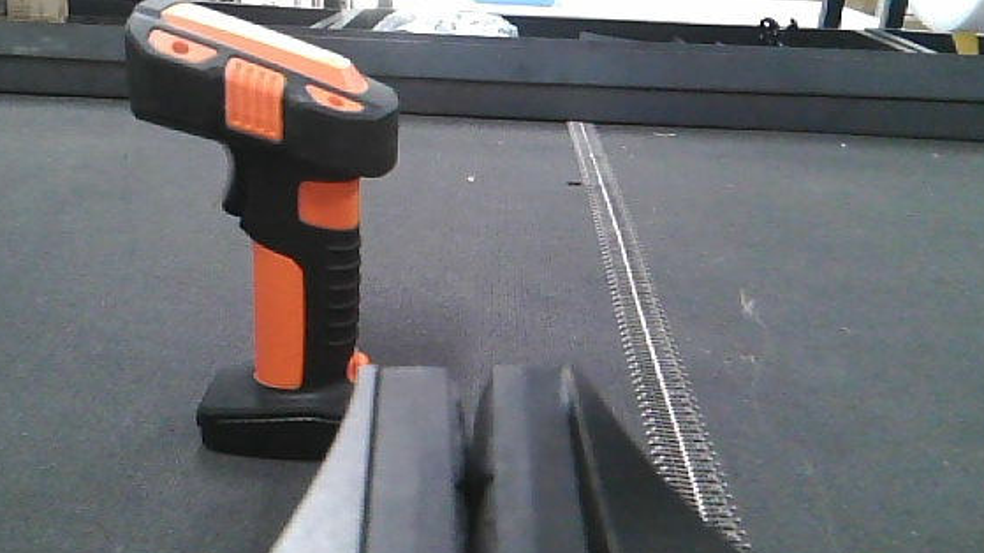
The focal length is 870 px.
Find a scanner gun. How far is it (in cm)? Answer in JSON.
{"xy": [286, 226], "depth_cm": 34.5}
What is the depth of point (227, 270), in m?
0.55
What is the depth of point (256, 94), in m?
0.31
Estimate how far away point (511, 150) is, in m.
0.82
